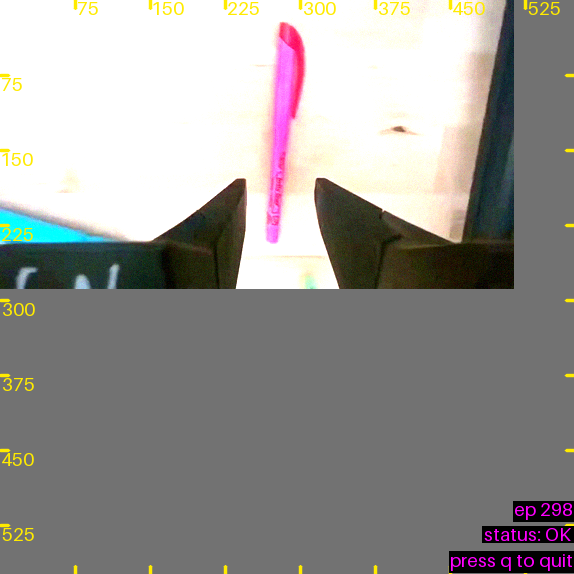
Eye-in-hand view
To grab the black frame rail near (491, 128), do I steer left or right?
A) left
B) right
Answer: B)
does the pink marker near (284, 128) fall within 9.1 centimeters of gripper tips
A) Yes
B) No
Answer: A)
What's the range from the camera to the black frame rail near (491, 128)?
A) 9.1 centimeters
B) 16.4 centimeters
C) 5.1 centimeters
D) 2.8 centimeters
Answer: B)
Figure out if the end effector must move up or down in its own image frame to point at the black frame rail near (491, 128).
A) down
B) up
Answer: B)
